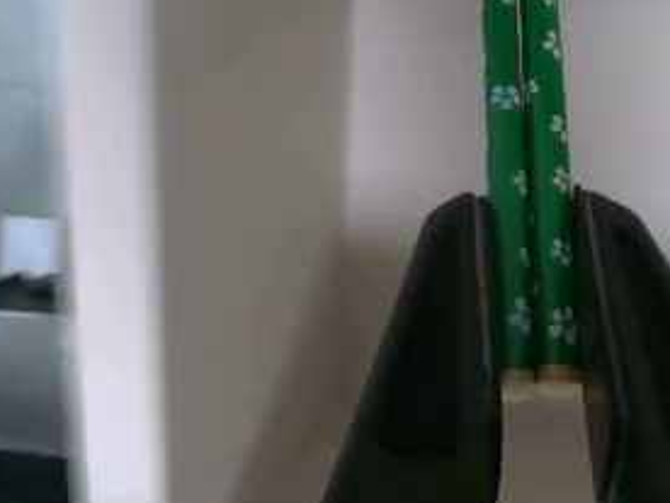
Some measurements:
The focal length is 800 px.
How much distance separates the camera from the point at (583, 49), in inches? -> It's roughly 10.1in from the lens.
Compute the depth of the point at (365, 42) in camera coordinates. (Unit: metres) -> The depth is 0.276m.
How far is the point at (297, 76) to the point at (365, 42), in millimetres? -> My estimate is 57mm.
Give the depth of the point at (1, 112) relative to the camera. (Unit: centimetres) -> I'd say 76.2cm.
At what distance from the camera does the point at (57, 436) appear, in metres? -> Depth: 0.576m.
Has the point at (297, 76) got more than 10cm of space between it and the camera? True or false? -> true
